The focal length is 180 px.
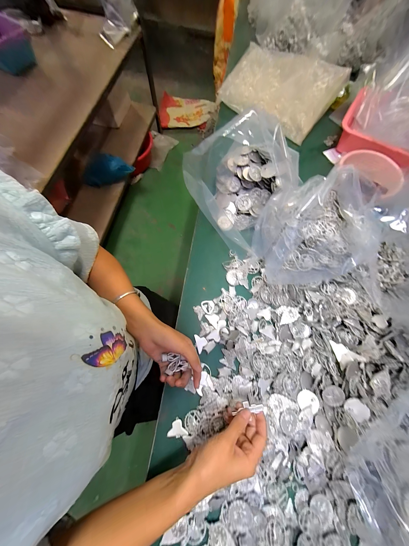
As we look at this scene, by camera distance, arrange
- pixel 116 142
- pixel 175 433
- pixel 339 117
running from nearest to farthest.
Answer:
pixel 175 433, pixel 339 117, pixel 116 142

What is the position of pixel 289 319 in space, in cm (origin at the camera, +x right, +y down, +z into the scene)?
(17.6, 9.6, 37.3)

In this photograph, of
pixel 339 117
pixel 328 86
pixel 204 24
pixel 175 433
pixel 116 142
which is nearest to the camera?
pixel 175 433

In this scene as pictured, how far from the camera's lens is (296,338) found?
14.69 inches

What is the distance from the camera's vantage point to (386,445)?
0.935 feet

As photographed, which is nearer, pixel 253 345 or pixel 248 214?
pixel 253 345

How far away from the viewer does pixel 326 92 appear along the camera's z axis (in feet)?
1.76

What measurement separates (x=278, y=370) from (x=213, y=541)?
0.26m

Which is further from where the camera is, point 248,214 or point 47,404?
point 248,214

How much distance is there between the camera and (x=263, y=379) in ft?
1.14

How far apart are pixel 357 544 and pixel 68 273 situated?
0.61 m

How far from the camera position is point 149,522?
0.22m

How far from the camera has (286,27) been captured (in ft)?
2.13

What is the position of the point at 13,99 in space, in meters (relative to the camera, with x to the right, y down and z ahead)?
(-0.816, -0.741, 0.767)

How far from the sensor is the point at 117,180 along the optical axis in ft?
3.49

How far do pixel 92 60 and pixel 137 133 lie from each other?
356mm

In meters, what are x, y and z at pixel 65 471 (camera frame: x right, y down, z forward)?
(-0.122, 0.175, 0.158)

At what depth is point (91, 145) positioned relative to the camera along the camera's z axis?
1.16m

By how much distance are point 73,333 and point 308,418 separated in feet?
1.35

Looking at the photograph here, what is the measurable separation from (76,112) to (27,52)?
278mm

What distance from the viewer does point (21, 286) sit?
15.7 centimetres

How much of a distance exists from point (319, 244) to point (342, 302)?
0.437ft
